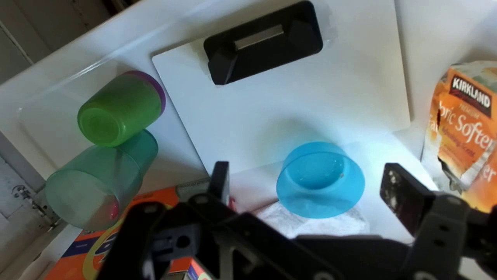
Operator: How long is the green cup, measured along its longest visible side? Measure in inches.
Robot: 4.6
Operator: closer to camera: the green cup or the blue bowl?
Robot: green cup
Operator: the green cup, width
Measure in inches.
Robot: 2.6
